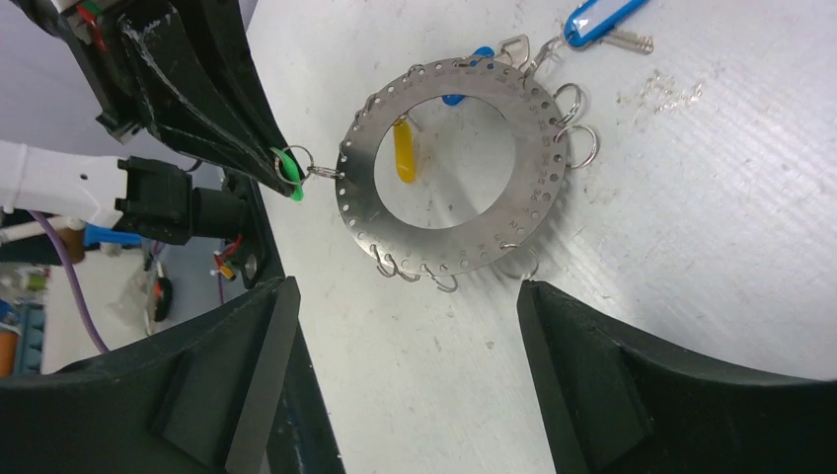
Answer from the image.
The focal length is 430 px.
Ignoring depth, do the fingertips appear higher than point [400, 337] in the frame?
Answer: yes
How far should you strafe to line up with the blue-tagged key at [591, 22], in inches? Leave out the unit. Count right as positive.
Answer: +3.8
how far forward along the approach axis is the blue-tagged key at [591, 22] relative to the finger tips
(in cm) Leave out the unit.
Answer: 14.8
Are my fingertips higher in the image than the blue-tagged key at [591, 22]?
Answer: no
